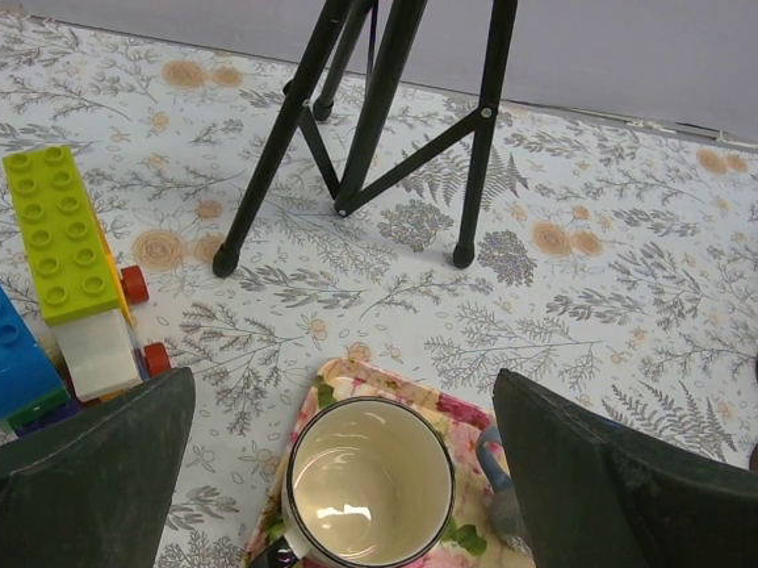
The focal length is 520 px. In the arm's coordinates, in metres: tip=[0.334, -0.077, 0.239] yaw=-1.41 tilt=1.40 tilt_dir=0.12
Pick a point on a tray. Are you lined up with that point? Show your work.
Tray: at (469, 558)
Spot straight below the gripper: (284, 481)
Gap right in the image ≈ 0.136 m
Gap up in the image ≈ -0.025 m
Image right, in the arm's axes = (cos(yaw), sin(yaw)) = (cos(-1.41), sin(-1.41)) = (0.160, -0.987)
Image up, in the arm's axes = (-sin(yaw), cos(yaw)) = (0.987, 0.160)
Move = gap right × image right + gap up × image up = 0.136 × (0.160, -0.987) + (-0.025) × (0.987, 0.160) = (-0.003, -0.138) m
Target = tip + move = (0.334, -0.077) + (-0.003, -0.138) = (0.331, -0.215) m
Length of the move = √((-0.003)² + (-0.138)²) = 0.138 m
Lined up (within 0.02 m)? 0.138 ≥ 0.02, so no
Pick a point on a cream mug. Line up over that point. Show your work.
Cream mug: at (367, 487)
Spot straight below the gripper: (284, 481)
Gap right in the image ≈ 0.065 m
Gap up in the image ≈ 0.017 m
Image right, in the arm's axes = (cos(yaw), sin(yaw)) = (cos(-1.41), sin(-1.41)) = (0.160, -0.987)
Image up, in the arm's axes = (-sin(yaw), cos(yaw)) = (0.987, 0.160)
Move = gap right × image right + gap up × image up = 0.065 × (0.160, -0.987) + 0.017 × (0.987, 0.160) = (0.027, -0.061) m
Target = tip + move = (0.334, -0.077) + (0.027, -0.061) = (0.361, -0.138) m
Length of the move = √(0.027² + (-0.061)²) = 0.067 m
Already lined up (within 0.02 m)? 0.067 ≥ 0.02, so no
